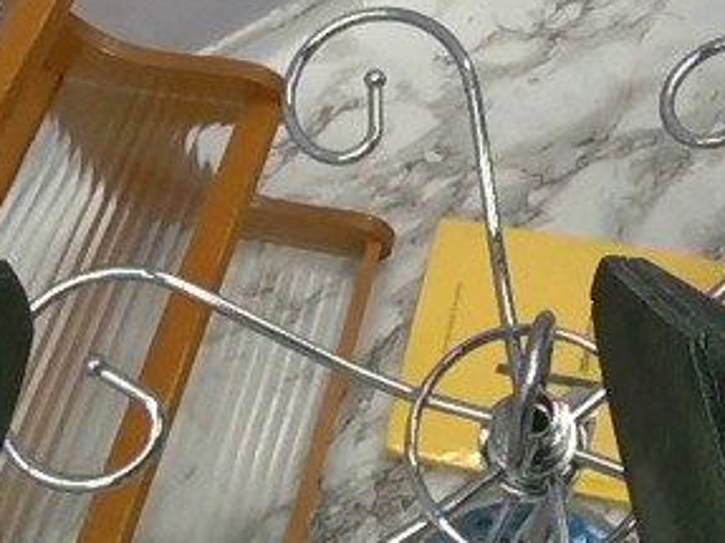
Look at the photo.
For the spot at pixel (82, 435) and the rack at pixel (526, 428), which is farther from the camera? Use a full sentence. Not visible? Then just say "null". Of the spot at pixel (82, 435) and the rack at pixel (526, 428), the one farther from the camera is the spot at pixel (82, 435).
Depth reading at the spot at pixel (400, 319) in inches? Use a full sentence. The spot at pixel (400, 319) is at a depth of 23.5 in.
